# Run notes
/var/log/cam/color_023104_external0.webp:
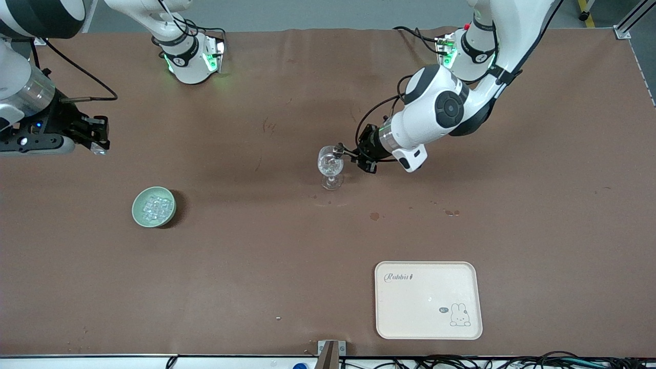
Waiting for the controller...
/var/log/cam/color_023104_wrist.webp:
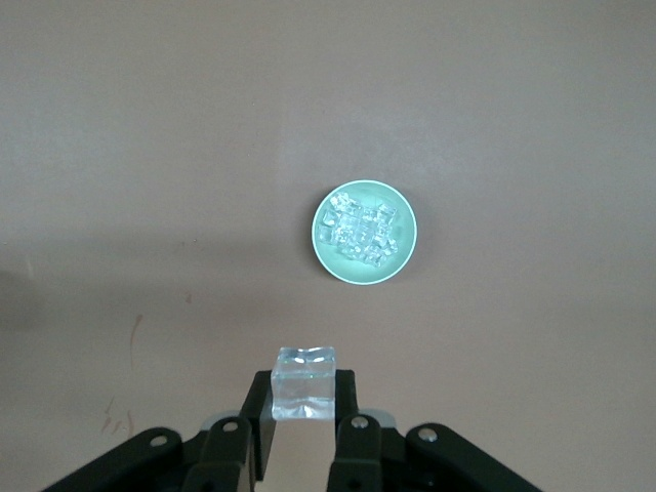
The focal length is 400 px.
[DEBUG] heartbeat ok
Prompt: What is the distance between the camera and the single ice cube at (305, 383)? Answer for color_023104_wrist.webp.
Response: approximately 0.144 metres

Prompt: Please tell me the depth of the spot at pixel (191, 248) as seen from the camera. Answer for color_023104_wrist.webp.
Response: approximately 0.554 metres

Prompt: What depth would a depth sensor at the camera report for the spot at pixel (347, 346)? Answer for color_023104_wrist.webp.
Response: approximately 0.585 metres

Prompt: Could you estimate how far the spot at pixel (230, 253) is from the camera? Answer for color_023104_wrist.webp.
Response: approximately 0.558 metres

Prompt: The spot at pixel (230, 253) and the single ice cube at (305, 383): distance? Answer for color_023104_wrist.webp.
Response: approximately 0.435 metres

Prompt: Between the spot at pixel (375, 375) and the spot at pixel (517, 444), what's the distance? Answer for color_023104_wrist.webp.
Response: approximately 0.259 metres

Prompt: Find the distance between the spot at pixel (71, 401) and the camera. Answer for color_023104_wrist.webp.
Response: approximately 0.581 metres

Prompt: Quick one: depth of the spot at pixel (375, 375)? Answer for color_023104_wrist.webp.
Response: approximately 0.593 metres

